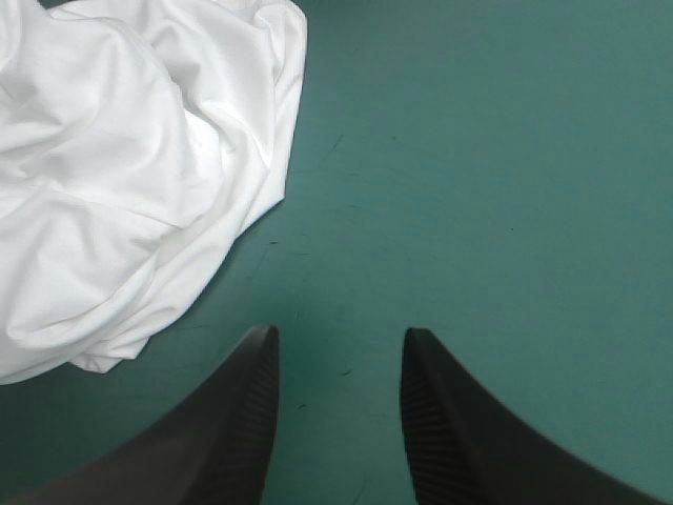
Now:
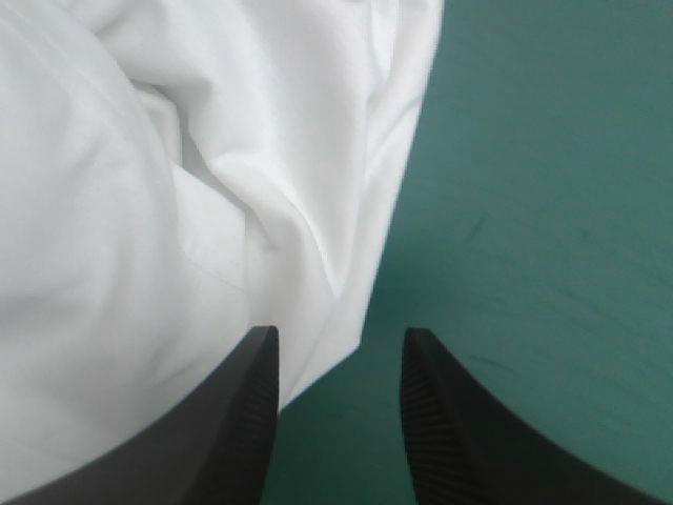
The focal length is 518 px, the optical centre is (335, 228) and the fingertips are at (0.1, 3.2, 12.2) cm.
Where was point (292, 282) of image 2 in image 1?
[244, 161]
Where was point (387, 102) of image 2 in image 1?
[284, 76]
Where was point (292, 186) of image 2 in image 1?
[241, 116]
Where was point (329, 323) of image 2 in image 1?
[266, 180]
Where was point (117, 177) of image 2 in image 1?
[163, 95]
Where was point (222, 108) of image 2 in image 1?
[204, 76]
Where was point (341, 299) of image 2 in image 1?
[270, 168]
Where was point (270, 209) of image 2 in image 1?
[231, 126]
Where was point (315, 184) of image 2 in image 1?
[252, 114]
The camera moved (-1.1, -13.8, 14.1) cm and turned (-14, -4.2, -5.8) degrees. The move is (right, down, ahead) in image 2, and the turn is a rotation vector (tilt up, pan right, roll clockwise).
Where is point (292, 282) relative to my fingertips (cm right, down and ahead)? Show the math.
Match in image 1: (244, 161)
Lens distortion: small
Without the rotation = (244, 161) rotated by (14, 4.2, 5.8) degrees = (292, 19)
Disparity in y = 19 - 282 = -263 px
Pixels from centre = 19 - 228 = -209 px
Depth = (focal length · move down - pixels from centre · move ahead) / disparity = (518 · (-13.8) - (-209) · 14.1) / (-263) = (-7148.4 - (-2946.9)) / (-263) = -4201.5 / (-263) = 16.0 cm
Right of the camera = (x - centre x) · depth / focal length = (292 - 335) · 16.0 / 518 = -1.3 cm
Down from the camera = (y - centre y) · depth / focal length = (282 - 228) · 16.0 / 518 = 1.7 cm
From the fingertips = (right, down, depth) - fingertips = (-1.3, 1.7, 16.0) - (0.1, 3.2, 12.2) = (-1.4, -1.5, 3.8) cm
Between the fingers? no
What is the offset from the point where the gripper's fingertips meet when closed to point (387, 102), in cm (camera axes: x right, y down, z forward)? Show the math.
Match in image 1: (284, 76)
Lens distortion: small
Without the rotation = (284, 76) rotated by (14, 4.2, 5.8) degrees = (343, -77)
Disparity in y = -77 - 102 = -179 px
Pixels from centre = -77 - 228 = -305 px
Depth = (focal length · move down - pixels from centre · move ahead) / disparity = (518 · (-13.8) - (-305) · 14.1) / (-179) = (-7148.4 - (-4300.5)) / (-179) = -2847.9 / (-179) = 15.9 cm
Right of the camera = (x - centre x) · depth / focal length = (387 - 335) · 15.9 / 518 = 1.6 cm
Down from the camera = (y - centre y) · depth / focal length = (102 - 228) · 15.9 / 518 = -3.9 cm
From the fingertips = (right, down, depth) - fingertips = (1.6, -3.9, 15.9) - (0.1, 3.2, 12.2) = (1.5, -7.1, 3.7) cm
Between the fingers? no
